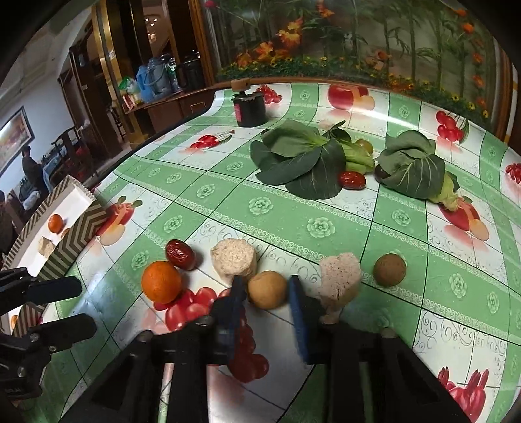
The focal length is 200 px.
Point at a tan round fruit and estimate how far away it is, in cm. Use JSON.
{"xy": [267, 289], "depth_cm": 11.0}
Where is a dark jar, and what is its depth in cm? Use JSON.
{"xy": [248, 107], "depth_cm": 29.7}
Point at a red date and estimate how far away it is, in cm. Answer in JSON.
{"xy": [181, 255], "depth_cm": 13.8}
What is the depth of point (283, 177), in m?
0.196
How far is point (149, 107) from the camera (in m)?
1.165
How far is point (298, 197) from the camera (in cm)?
18.5
